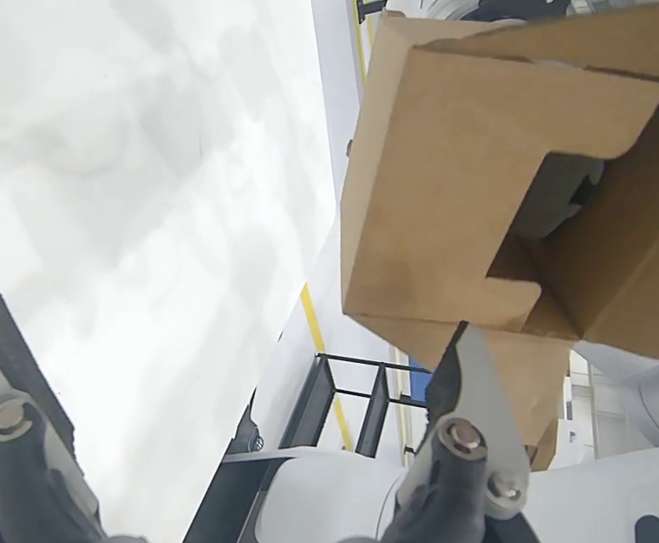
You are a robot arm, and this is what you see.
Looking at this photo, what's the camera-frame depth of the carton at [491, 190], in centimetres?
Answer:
Maybe 11.7 cm.
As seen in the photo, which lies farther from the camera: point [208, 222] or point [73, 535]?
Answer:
It's point [208, 222].
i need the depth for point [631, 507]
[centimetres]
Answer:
It's roughly 39.0 cm from the lens.
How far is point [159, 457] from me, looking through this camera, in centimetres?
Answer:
33.2 cm or so.
